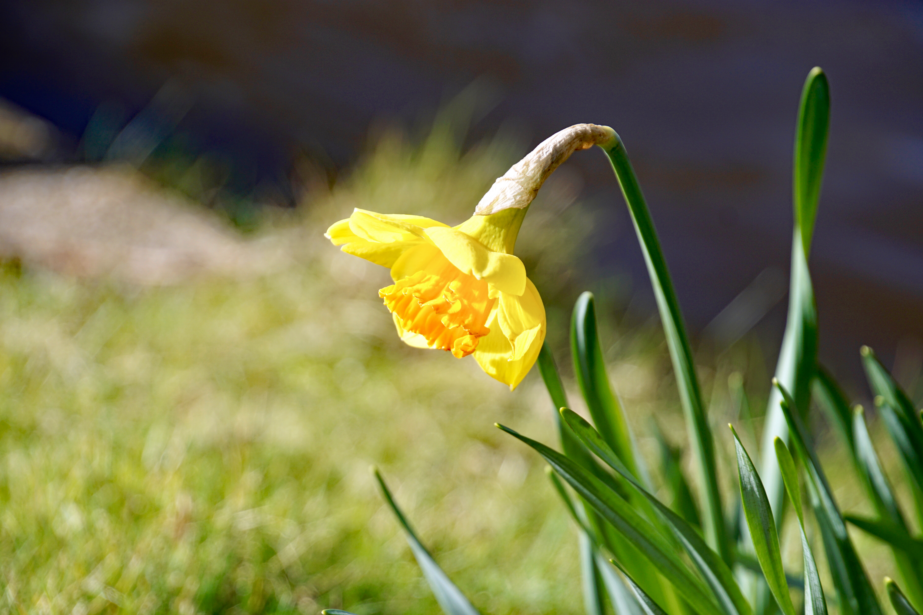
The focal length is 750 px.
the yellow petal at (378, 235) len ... 34 mm
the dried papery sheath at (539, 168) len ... 42 mm
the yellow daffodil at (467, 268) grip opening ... 64 mm
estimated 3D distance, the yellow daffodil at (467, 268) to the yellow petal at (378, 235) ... 30 mm
